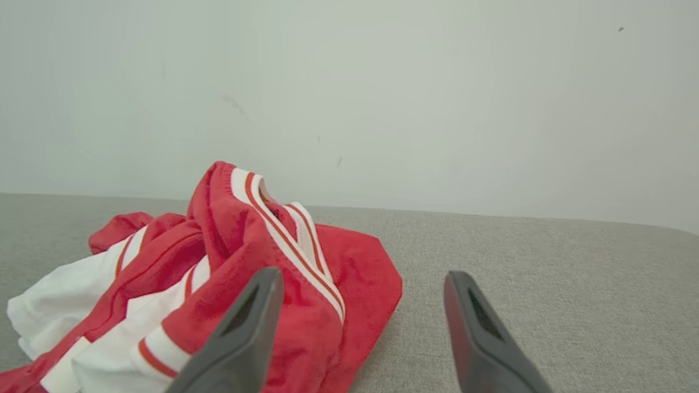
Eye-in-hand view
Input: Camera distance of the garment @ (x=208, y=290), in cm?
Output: around 15.9 cm
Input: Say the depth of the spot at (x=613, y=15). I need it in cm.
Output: around 53.9 cm
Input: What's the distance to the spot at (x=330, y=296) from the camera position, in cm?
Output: around 19.7 cm
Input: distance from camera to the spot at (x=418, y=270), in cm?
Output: around 33.0 cm
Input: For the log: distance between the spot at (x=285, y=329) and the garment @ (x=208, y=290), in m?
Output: around 0.036 m
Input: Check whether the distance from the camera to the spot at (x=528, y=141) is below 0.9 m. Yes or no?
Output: yes
